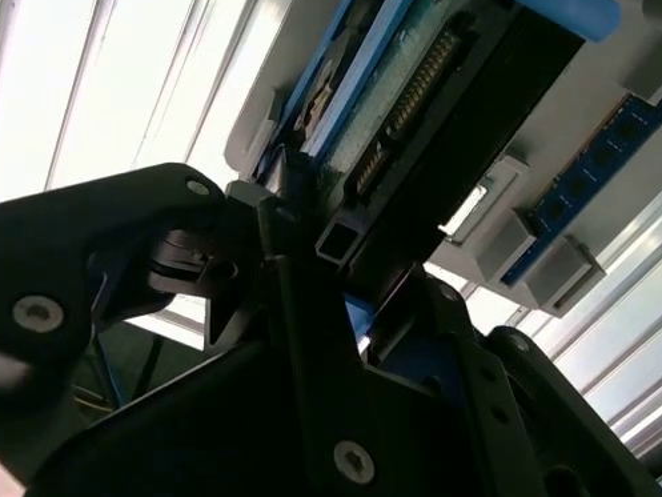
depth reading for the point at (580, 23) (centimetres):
8
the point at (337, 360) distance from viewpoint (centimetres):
8
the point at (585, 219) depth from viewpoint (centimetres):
29
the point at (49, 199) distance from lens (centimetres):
8
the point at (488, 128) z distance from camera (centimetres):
10
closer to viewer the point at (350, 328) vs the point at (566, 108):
point at (350, 328)
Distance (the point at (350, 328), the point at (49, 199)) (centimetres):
5
